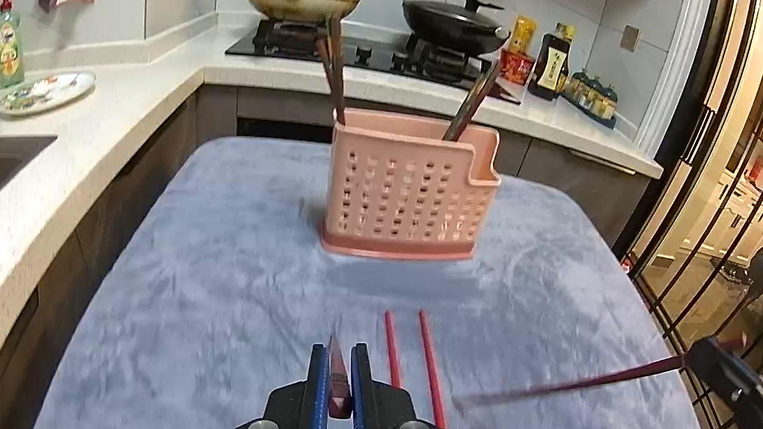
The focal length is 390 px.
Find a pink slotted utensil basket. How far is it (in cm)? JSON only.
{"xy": [409, 193], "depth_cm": 38.4}
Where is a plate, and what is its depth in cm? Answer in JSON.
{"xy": [39, 96], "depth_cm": 51.2}
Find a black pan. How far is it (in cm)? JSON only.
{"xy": [458, 28], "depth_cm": 83.8}
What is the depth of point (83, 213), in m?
0.368
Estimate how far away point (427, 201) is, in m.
0.392
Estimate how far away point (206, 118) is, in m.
0.813
